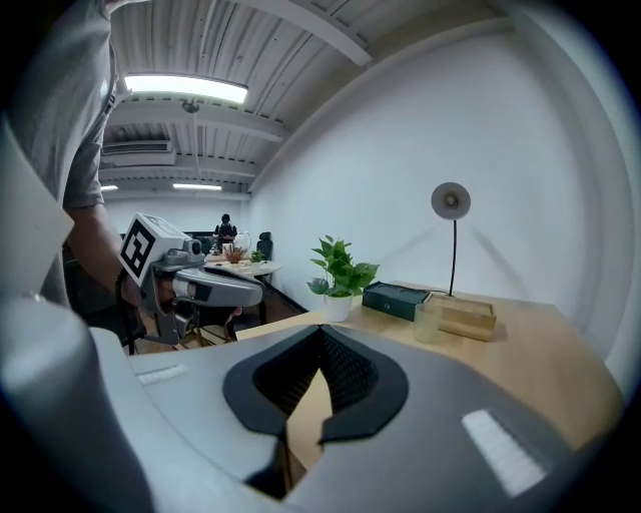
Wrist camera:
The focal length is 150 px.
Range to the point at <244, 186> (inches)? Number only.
175.6
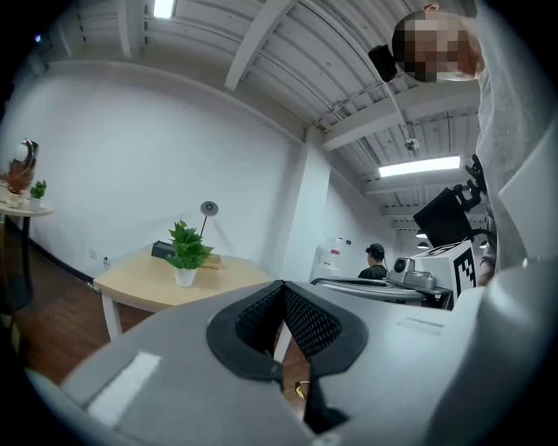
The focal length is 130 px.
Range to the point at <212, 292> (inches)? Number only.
21.0
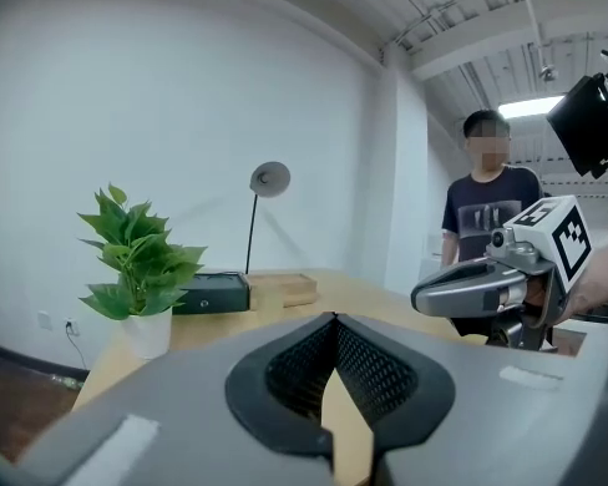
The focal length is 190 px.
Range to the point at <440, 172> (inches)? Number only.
76.7
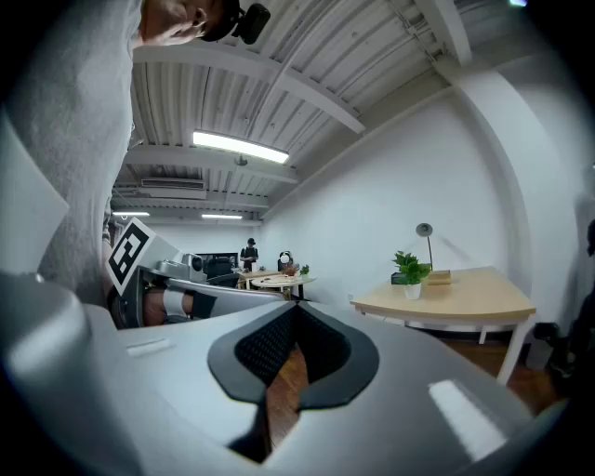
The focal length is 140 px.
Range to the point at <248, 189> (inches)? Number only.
144.2
